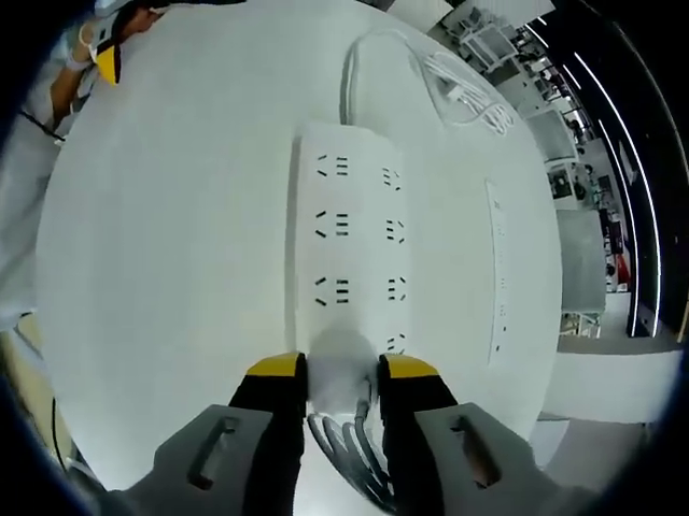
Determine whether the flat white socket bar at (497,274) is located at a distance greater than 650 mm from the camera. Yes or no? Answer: no
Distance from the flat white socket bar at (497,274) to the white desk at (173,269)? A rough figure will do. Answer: roughly 385 mm
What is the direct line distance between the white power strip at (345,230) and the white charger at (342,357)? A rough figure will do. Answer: roughly 84 mm
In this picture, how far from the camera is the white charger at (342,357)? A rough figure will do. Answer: roughly 104 mm
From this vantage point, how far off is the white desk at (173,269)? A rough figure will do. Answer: roughly 131 mm
